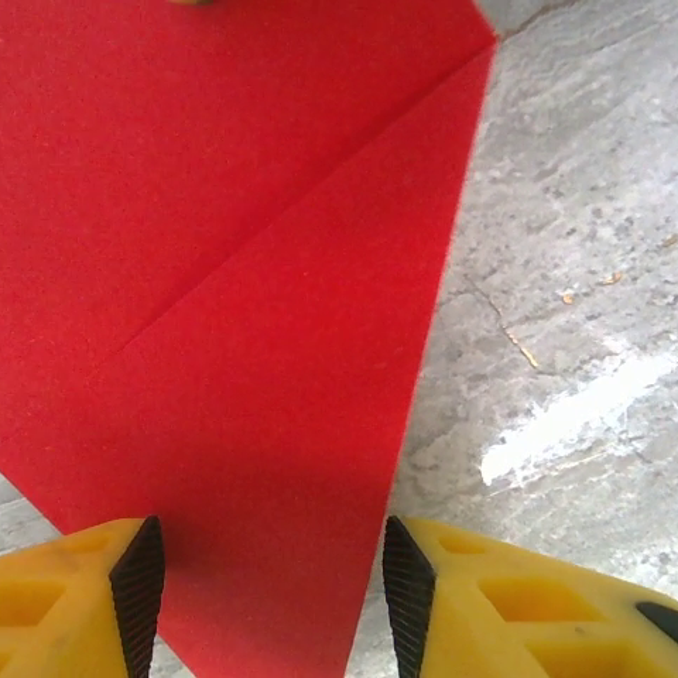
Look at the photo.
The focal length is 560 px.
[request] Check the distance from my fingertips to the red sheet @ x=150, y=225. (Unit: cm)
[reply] 5.9
